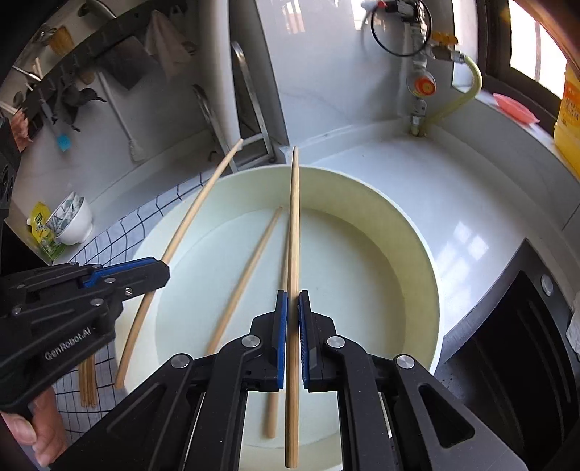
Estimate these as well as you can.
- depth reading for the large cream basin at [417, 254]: 16.0 cm
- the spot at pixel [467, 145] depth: 28.8 cm
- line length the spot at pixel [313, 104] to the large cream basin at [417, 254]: 27.1 cm
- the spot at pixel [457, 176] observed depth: 29.6 cm
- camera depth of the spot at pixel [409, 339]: 15.6 cm
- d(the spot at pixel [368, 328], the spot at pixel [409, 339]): 3.8 cm
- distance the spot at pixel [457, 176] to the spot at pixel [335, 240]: 27.7 cm
